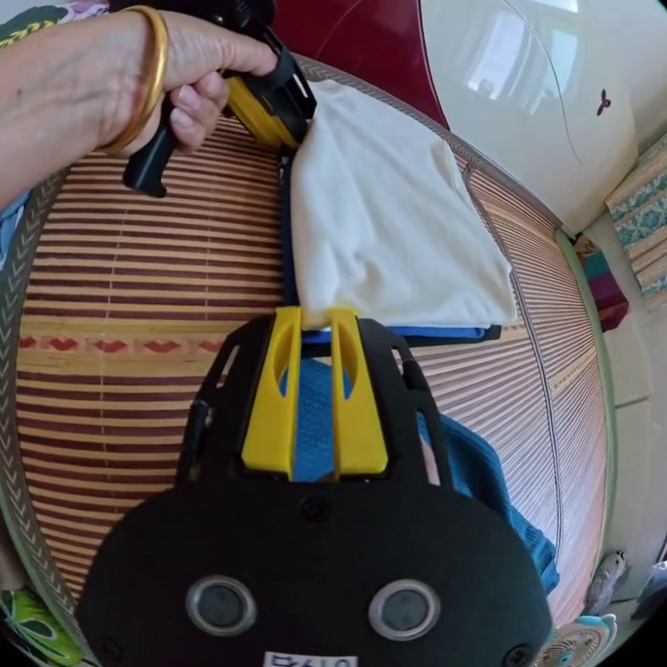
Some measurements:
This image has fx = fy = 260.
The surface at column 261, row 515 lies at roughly 0.046 m from the camera.
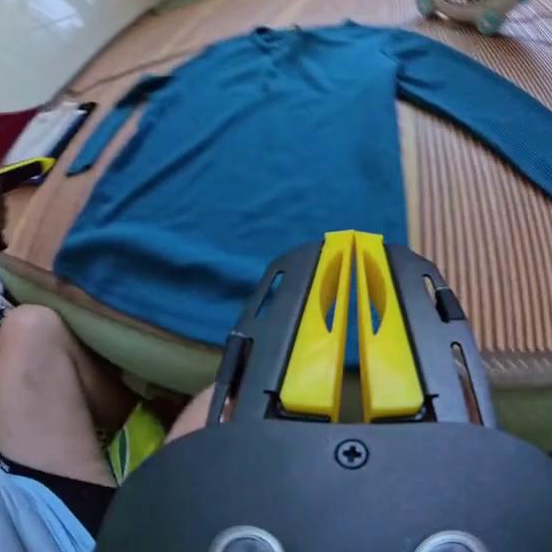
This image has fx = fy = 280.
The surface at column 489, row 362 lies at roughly 0.196 m from the camera.
